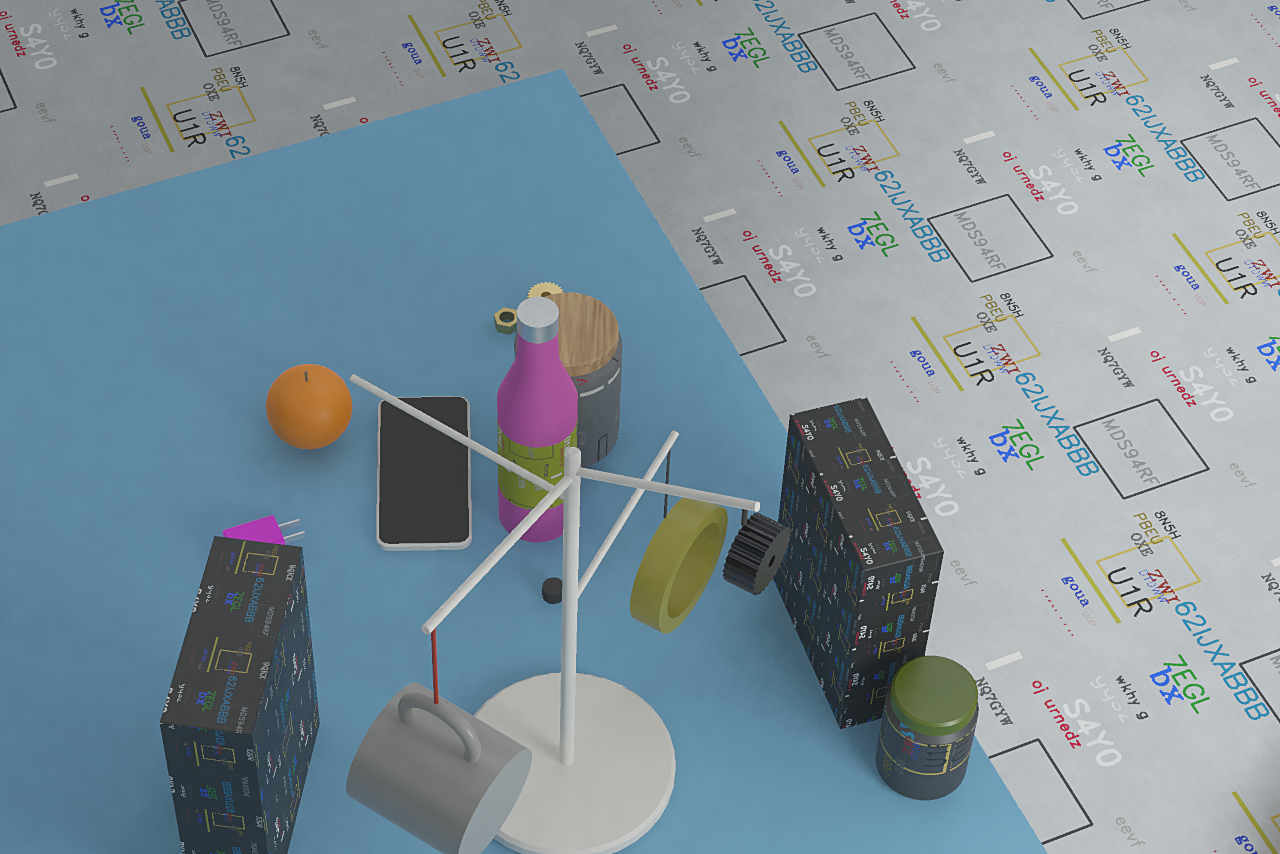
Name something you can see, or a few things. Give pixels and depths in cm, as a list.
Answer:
- gear [756, 553]: 171.7 cm
- phone [423, 477]: 220.9 cm

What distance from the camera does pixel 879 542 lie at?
1.946 meters

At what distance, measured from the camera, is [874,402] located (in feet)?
11.278

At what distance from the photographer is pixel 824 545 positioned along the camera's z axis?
2.010 m

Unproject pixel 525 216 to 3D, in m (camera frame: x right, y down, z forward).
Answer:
(-0.098, -0.179, 2.407)

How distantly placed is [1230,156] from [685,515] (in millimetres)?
1933

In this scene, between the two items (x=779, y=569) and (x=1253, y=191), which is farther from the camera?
(x=1253, y=191)

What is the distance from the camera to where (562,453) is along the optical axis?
6.924 ft

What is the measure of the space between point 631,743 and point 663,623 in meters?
0.096

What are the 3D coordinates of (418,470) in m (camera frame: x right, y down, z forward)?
(-0.174, 0.034, 2.214)

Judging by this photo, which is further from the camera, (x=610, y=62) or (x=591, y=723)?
(x=610, y=62)

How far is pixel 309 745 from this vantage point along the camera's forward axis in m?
2.033

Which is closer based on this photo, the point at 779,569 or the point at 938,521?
the point at 779,569

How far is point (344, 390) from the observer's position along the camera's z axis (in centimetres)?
221.1

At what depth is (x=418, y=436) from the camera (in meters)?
2.236

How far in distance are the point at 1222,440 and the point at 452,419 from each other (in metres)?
1.446

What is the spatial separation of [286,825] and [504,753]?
0.893ft

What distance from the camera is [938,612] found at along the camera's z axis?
3.236 meters
